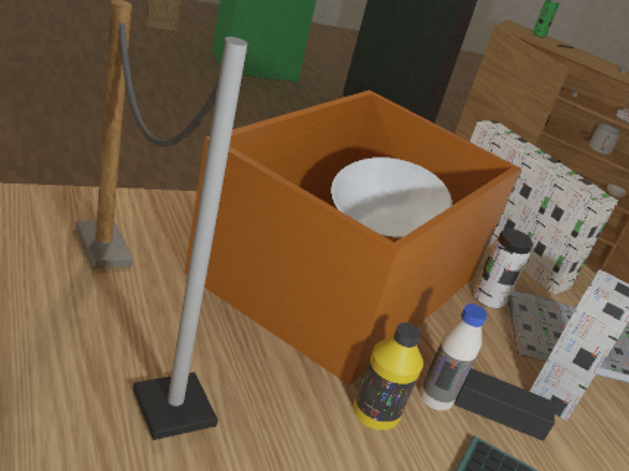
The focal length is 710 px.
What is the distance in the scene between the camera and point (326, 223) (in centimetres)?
86.7

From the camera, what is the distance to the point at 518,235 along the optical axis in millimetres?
1124

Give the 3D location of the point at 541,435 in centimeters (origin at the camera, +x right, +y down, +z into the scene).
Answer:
(30.5, 26.8, 91.6)

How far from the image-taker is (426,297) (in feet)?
3.391

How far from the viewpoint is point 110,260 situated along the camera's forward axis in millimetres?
1021

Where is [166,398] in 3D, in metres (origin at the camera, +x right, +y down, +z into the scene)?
(-0.168, 0.188, 0.827)

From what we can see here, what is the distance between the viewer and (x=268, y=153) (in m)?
1.057

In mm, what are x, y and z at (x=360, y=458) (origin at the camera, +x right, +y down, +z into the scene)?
(55, 266, 830)

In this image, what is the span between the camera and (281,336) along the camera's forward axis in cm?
97.8

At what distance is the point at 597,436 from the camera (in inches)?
37.51

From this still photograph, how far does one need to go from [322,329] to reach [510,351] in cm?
33.4

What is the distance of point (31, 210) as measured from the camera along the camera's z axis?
1102mm

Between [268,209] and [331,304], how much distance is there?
145 millimetres

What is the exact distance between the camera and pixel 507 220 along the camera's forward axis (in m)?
1.305
